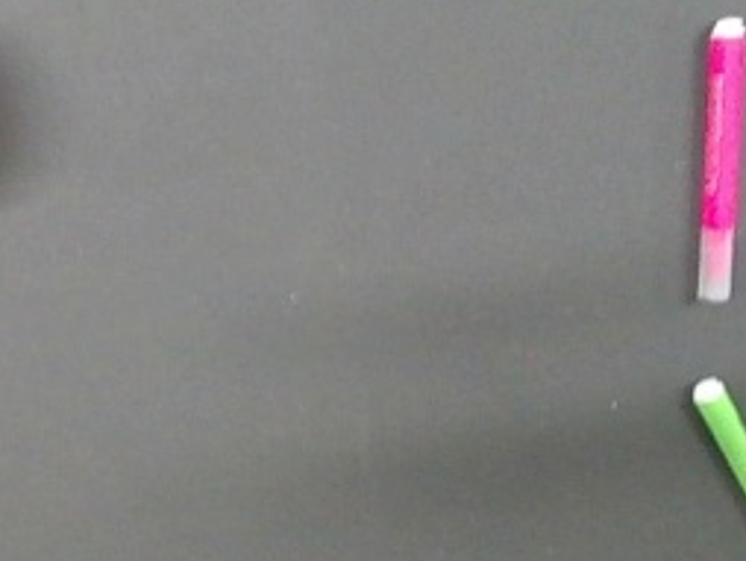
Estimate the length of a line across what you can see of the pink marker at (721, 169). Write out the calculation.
Actual size ≈ 13.3 cm
Opposite edges: (716, 301), (728, 19)
Size in pixels = √((728 - 716)² + (301 - 19)²) = 282 px
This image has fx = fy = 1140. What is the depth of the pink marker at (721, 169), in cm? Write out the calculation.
Distance = focal length × actual size / size in pixels = 1140 × 13.3 / 282 = 53.8 cm
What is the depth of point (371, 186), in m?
0.553
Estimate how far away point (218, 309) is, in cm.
57.4
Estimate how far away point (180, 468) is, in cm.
60.1
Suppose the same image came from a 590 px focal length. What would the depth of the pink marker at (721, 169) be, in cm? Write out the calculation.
Distance = focal length × actual size / size in pixels = 590 × 13.3 / 282 = 27.8 cm
